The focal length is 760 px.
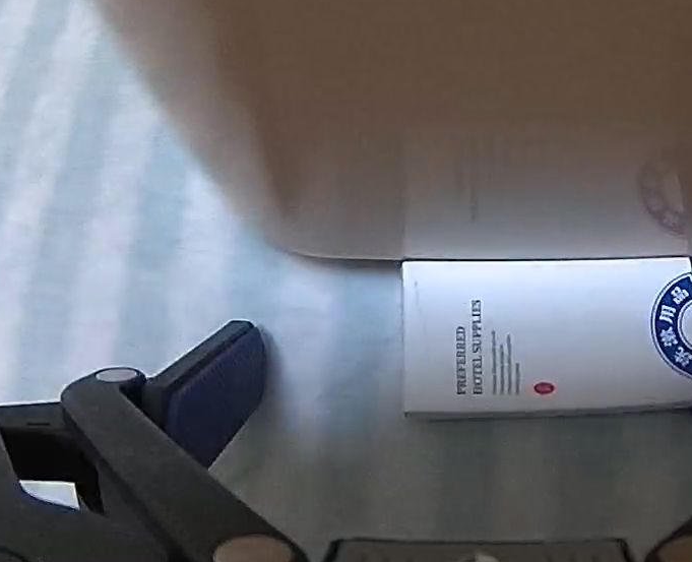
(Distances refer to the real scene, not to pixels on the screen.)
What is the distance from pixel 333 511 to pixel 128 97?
0.109m

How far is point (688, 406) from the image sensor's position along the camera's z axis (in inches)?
5.52

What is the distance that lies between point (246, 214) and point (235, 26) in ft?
0.234

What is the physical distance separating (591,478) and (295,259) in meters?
0.077

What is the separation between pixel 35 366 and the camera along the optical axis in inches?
6.39

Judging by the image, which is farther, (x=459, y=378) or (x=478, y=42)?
(x=459, y=378)

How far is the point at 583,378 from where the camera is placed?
142mm

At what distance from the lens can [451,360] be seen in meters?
0.147

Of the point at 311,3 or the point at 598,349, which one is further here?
the point at 598,349

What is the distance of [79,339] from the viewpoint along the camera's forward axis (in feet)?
0.537

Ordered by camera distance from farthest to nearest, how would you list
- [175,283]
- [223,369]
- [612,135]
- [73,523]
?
[175,283]
[223,369]
[612,135]
[73,523]

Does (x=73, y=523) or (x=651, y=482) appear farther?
(x=651, y=482)

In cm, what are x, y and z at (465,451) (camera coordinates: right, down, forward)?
(2.3, 3.5, 14.9)

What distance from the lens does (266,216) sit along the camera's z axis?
14.1 centimetres

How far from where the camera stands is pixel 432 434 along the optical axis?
151mm

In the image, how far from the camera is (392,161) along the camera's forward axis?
0.107 metres

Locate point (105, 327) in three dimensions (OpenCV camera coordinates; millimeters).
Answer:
(-54, 12, 164)

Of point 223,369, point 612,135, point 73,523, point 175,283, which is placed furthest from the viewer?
point 175,283

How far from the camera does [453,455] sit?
0.149 m

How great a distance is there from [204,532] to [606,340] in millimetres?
98

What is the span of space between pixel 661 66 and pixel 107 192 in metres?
0.134

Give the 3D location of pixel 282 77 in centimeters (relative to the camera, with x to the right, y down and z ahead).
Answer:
(-0.8, -2.4, 8.7)

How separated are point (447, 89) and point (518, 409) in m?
0.078
